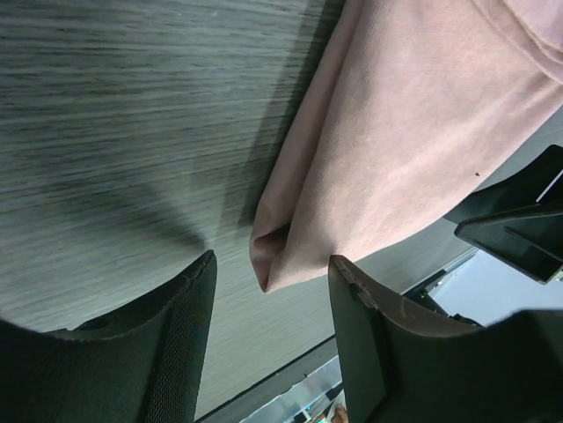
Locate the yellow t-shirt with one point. I can't spot any yellow t-shirt.
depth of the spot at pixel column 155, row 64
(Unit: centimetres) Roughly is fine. 8 centimetres from the camera.
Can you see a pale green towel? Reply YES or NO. NO.
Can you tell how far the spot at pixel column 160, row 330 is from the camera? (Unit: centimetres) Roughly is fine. I'd estimate 7 centimetres.
